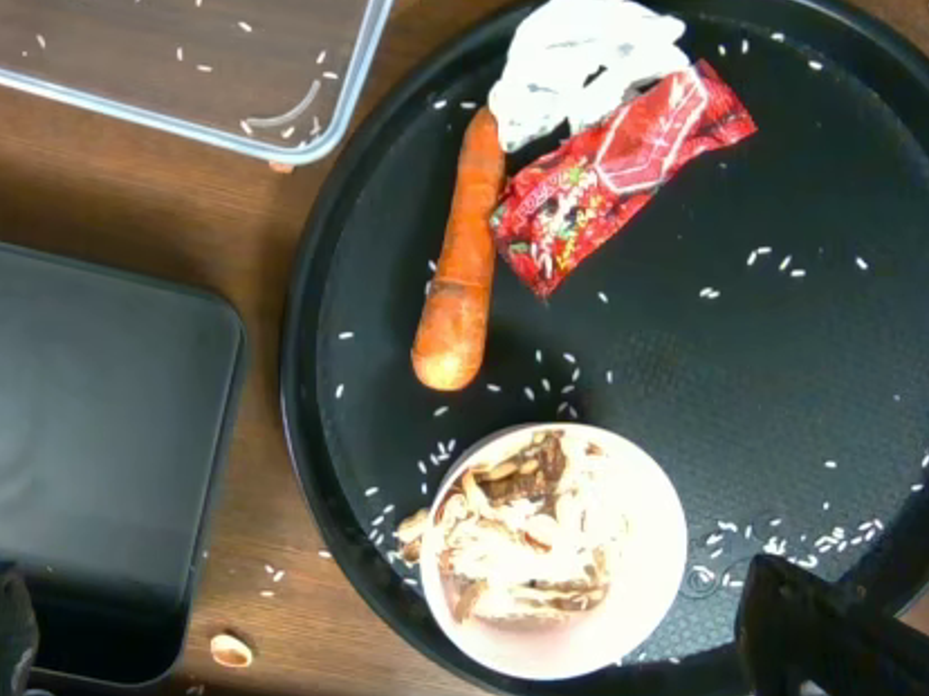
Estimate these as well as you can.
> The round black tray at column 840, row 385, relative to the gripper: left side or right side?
right
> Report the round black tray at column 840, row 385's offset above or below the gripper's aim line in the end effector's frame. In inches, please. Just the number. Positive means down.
4.3
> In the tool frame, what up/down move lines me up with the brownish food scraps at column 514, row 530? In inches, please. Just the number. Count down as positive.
6.2
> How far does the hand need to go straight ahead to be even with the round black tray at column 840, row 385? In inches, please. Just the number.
9.9
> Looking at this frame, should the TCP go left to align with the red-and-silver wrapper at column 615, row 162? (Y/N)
N
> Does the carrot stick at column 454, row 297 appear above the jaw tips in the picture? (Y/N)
Y
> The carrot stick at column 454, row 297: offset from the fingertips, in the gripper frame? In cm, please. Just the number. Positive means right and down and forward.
[2.8, 5.3, 22.9]
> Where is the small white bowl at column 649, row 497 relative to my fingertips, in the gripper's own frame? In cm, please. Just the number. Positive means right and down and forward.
[11.8, 13.8, 19.7]
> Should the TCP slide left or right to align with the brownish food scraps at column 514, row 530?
right
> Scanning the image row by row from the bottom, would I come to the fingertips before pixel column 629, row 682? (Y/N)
N
